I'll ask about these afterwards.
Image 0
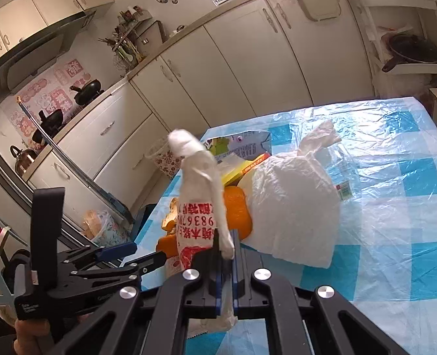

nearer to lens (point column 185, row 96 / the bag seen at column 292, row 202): the bag seen at column 292, row 202
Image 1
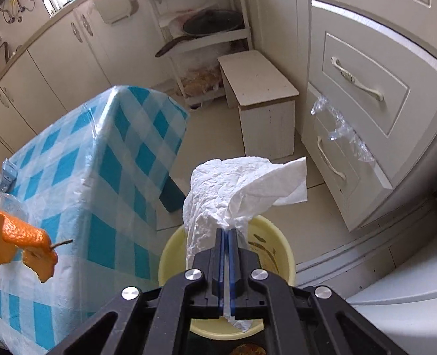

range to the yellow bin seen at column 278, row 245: 12.1 inches
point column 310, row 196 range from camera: 22.7 inches
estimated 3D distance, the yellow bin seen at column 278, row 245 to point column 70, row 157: 14.2 inches
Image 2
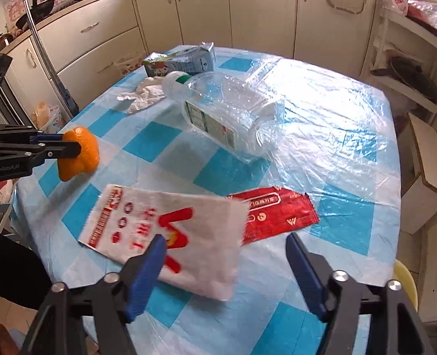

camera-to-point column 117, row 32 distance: 38.6 inches
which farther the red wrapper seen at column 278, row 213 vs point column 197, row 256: the red wrapper seen at column 278, row 213
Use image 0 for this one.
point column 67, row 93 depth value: 50.7 inches
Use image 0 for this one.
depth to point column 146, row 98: 55.0 inches
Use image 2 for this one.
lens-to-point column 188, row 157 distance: 8.0 inches
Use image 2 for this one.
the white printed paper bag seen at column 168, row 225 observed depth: 5.7 inches
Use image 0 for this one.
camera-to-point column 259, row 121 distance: 16.3 inches
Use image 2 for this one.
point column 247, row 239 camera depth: 5.7 inches
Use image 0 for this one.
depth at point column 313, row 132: 6.9 inches
